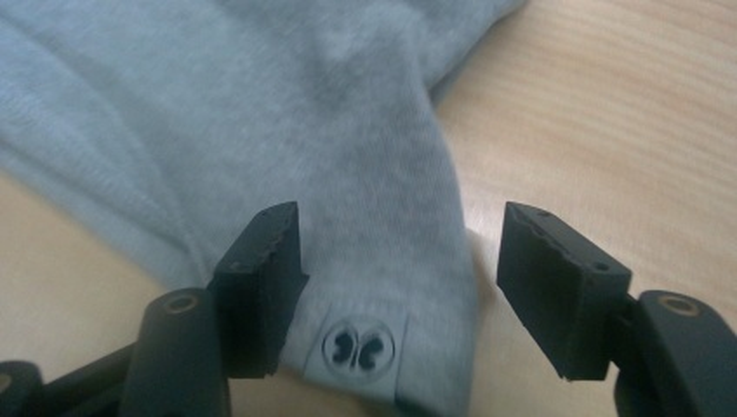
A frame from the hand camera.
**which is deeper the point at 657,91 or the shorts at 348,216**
the point at 657,91

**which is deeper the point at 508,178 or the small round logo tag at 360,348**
the point at 508,178

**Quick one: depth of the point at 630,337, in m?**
0.064 m

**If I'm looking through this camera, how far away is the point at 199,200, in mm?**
99 mm

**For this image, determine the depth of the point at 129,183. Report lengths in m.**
0.098 m

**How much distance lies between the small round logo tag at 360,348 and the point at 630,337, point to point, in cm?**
5.3 cm

